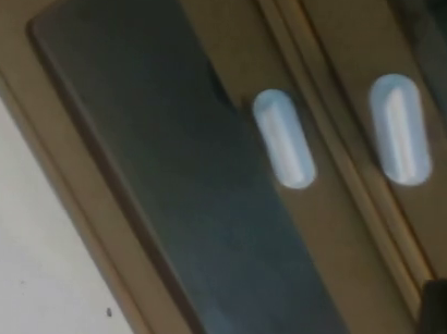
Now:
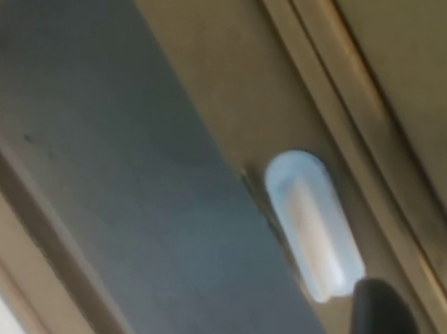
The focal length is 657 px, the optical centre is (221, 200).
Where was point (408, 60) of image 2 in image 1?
[339, 29]
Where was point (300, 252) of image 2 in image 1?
[272, 152]
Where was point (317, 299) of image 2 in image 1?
[282, 184]
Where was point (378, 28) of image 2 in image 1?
[322, 10]
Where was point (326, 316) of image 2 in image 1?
[289, 203]
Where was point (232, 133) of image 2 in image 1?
[233, 76]
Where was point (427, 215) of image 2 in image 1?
[351, 128]
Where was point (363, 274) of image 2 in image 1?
[314, 172]
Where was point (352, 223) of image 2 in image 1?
[306, 136]
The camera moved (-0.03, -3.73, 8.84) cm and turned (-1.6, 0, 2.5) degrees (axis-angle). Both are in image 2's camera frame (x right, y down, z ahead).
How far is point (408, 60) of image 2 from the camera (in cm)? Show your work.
In image 1: (339, 29)
Lens distortion: small
Corrected for the turn = (339, 29) rotated by (1.6, 0, -2.5) degrees = (332, 4)
Disparity in x = 332 - 408 = -76 px
Pixels from centre = 332 - 221 = 111 px
Depth = (focal length * move right - pixels from centre * move ahead) / disparity = (657 * (-0.03) - 111 * 8.84) / (-76) = (-19.71 - 981.24) / (-76) = -1000.95 / (-76) = 13.2 cm
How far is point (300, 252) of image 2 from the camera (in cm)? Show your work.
In image 1: (272, 152)
Lens distortion: small
Corrected for the turn = (272, 152) rotated by (1.6, 0, -2.5) degrees = (270, 131)
Disparity in y = 131 - 252 = -121 px
Pixels from centre = 131 - 200 = -69 px
Depth = (focal length * move down - pixels from centre * move ahead) / disparity = (657 * (-3.73) - (-69) * 8.84) / (-121) = (-2450.61 - (-609.96)) / (-121) = -1840.65 / (-121) = 15.2 cm
